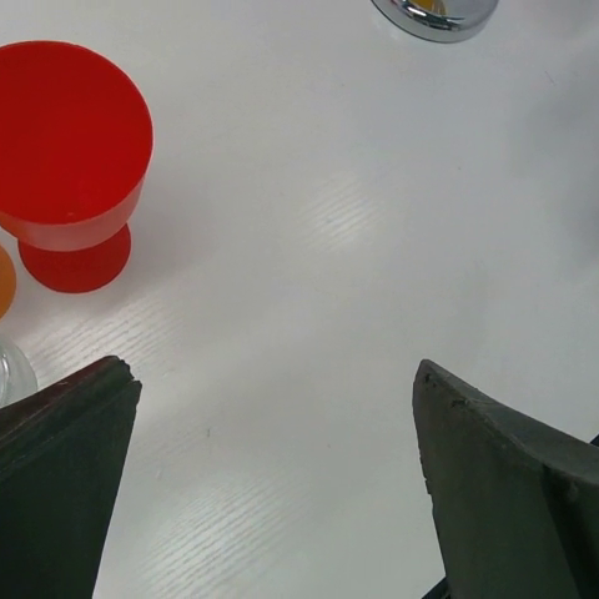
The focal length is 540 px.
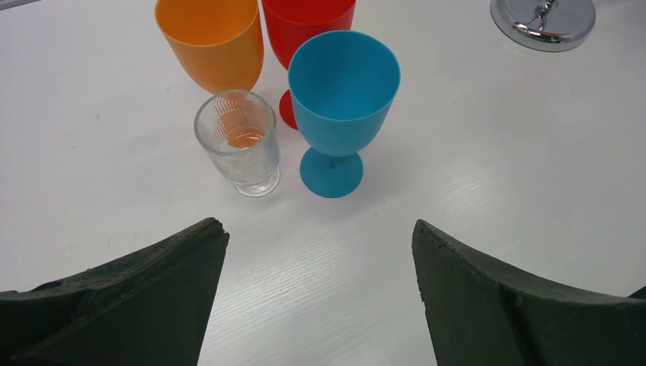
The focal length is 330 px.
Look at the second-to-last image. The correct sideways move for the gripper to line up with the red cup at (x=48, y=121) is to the left.
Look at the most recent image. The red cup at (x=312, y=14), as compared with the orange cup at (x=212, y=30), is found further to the right in the image.
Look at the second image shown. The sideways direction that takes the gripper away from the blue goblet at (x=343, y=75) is left.
